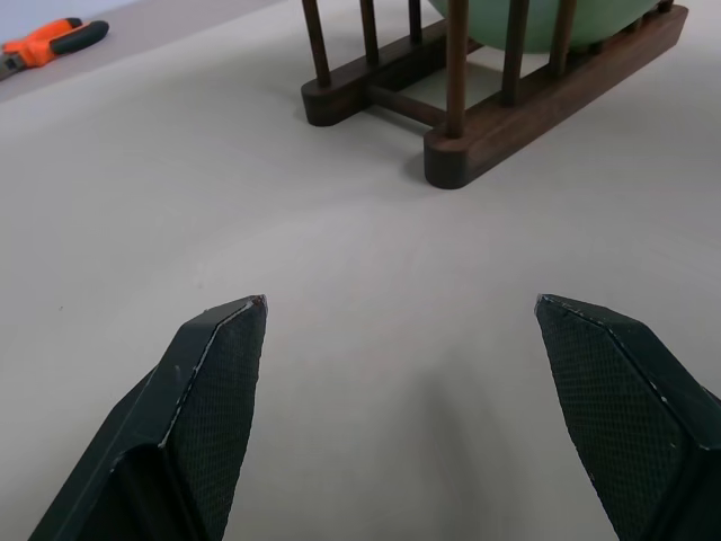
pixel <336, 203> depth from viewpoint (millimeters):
196
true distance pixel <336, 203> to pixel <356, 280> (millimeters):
49
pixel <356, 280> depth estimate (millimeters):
161
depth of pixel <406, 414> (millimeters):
123
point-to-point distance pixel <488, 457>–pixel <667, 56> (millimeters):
274
